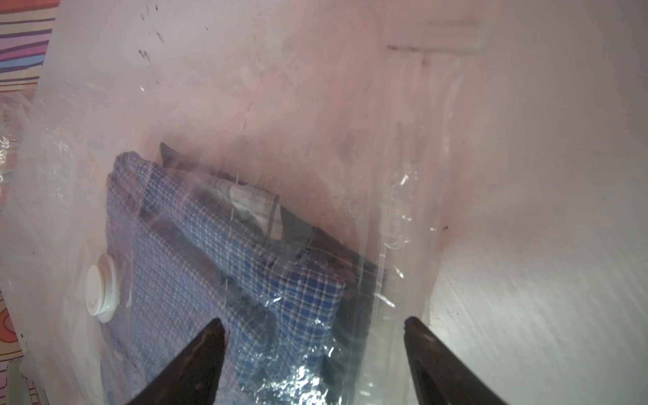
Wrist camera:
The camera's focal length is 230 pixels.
Given the plaid shirt located at (201, 272) and the round white valve, the closer one to the gripper is the plaid shirt.
